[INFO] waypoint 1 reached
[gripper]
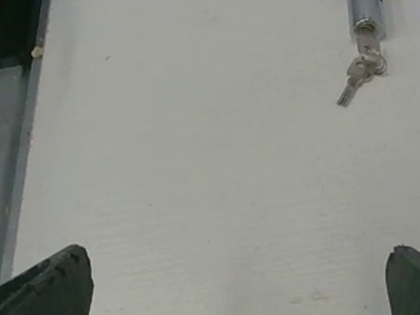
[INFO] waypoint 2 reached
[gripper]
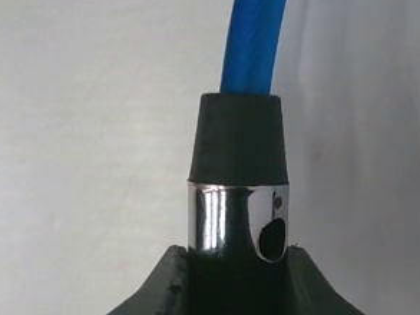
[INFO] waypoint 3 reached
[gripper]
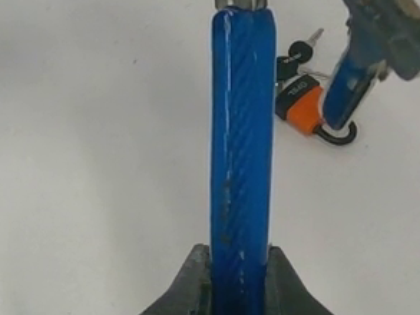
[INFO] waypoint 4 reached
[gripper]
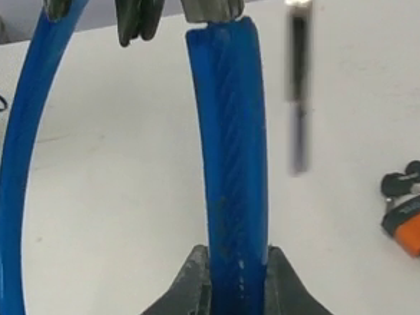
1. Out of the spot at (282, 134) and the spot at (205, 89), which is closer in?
The spot at (205, 89)
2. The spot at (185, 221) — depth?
20.1in
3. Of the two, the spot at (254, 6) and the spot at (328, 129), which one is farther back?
The spot at (254, 6)
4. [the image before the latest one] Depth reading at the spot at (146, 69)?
21.4in
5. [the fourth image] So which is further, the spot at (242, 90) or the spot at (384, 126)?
The spot at (384, 126)
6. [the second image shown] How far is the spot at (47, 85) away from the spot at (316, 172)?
3.6in
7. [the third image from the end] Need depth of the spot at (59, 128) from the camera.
7.4in
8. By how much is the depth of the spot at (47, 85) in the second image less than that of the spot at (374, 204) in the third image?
9.8in
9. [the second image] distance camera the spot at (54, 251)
7.7in
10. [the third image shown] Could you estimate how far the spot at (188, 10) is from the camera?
23.2in
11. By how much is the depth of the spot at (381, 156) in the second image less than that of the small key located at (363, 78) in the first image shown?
8.9in
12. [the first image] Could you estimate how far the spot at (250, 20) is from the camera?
17.2in
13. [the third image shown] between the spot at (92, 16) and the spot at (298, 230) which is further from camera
The spot at (92, 16)
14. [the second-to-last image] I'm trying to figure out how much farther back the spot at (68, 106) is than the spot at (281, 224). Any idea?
3.6in
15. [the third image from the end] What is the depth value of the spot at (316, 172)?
6.5in
